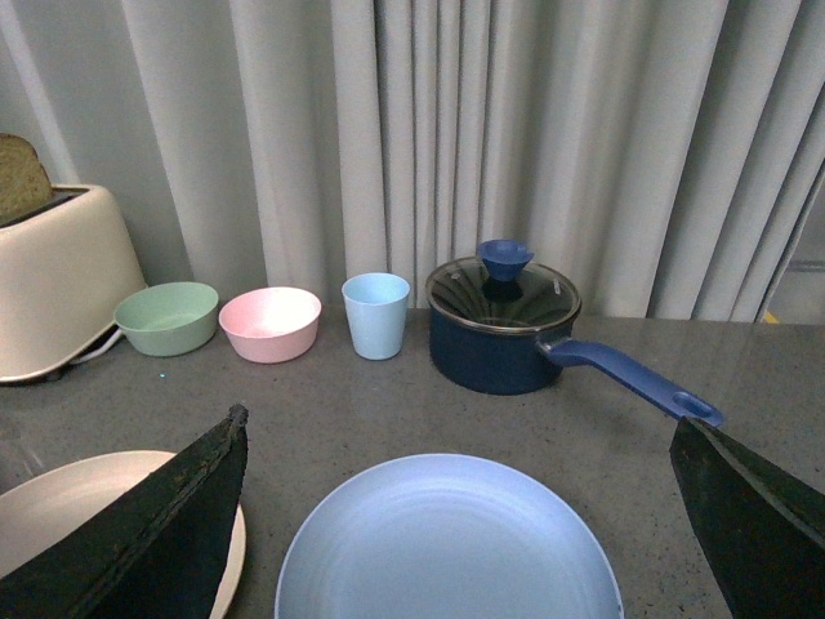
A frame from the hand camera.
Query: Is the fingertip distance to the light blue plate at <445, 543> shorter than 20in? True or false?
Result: True.
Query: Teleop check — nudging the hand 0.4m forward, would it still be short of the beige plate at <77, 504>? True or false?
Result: False.
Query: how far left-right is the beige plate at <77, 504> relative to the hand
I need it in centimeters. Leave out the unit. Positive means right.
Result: -27.1
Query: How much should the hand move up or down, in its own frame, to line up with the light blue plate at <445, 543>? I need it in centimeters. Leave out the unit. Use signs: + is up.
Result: -26.9
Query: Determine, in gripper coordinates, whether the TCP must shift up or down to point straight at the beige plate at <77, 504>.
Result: down
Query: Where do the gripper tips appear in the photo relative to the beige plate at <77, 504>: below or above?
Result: Above.
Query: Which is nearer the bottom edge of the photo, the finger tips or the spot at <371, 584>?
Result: The spot at <371, 584>.
